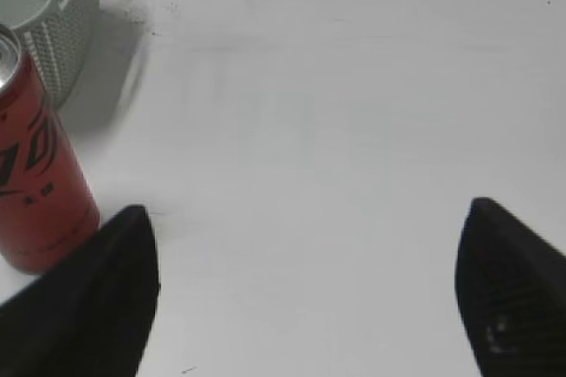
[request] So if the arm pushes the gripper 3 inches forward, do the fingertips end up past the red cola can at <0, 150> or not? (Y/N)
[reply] N.
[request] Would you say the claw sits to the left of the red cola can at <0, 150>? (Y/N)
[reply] N.
